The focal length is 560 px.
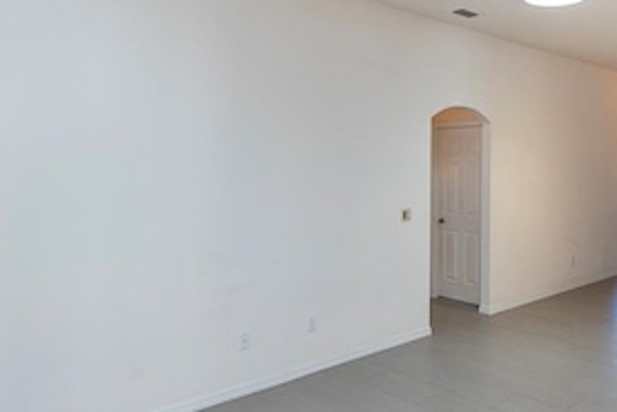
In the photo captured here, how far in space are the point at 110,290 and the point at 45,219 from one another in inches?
22.3

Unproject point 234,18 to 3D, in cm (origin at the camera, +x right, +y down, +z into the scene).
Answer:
(-48, -135, 408)

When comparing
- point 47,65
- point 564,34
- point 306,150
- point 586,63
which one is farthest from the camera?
point 586,63

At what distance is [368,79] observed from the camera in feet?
15.6

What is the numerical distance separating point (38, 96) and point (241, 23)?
4.46 feet

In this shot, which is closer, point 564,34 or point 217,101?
point 217,101

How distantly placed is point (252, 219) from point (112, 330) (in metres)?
1.09

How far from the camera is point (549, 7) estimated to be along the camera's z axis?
439cm

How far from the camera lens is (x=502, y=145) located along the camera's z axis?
592 cm

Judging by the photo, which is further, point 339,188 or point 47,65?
point 339,188

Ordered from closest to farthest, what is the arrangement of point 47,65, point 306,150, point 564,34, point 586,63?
point 47,65 → point 306,150 → point 564,34 → point 586,63

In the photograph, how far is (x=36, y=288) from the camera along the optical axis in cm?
359

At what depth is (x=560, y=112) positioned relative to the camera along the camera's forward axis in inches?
257

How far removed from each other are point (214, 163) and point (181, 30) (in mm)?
921

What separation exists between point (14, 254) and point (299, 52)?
2.23 metres

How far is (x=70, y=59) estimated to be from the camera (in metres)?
3.56

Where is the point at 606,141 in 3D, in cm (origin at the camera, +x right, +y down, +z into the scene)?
(430, -92, 726)

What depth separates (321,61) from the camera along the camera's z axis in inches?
177

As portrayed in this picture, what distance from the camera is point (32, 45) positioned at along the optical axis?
345cm

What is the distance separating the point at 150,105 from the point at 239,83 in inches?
24.9

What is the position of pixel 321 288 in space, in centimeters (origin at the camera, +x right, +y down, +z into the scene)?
(17, 63, 469)

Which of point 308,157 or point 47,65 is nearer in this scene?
point 47,65

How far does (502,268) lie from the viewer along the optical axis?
20.1ft
